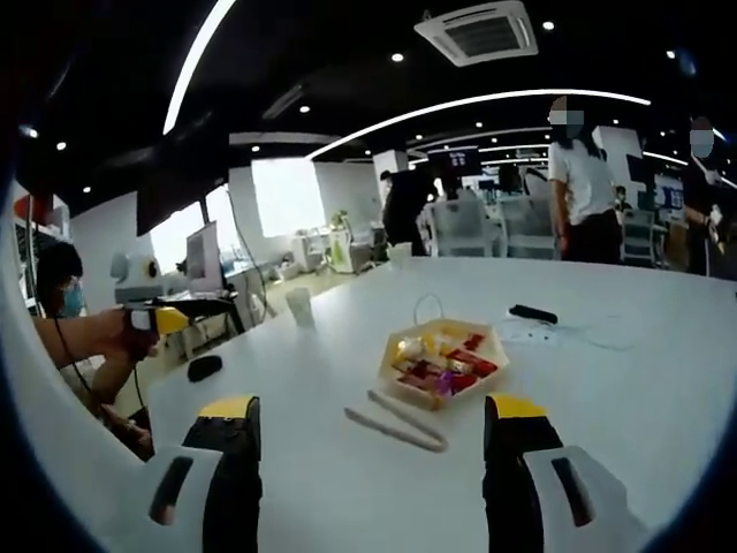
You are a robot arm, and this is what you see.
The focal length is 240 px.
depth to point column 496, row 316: 0.494 m
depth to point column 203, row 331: 2.304 m
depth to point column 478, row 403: 0.282 m
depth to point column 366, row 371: 0.406 m
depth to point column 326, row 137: 4.240 m
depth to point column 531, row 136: 4.129 m
